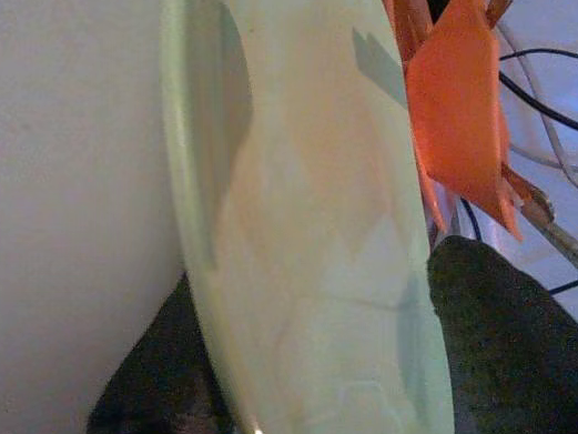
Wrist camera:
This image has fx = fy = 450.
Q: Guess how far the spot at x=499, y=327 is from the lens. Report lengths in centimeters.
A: 7.0
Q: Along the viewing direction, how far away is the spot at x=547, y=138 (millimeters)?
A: 465
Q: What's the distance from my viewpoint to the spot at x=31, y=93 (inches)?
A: 3.2
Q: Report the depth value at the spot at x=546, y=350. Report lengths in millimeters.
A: 63
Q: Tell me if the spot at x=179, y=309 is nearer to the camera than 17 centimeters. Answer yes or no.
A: yes
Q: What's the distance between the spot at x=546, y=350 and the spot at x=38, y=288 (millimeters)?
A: 81
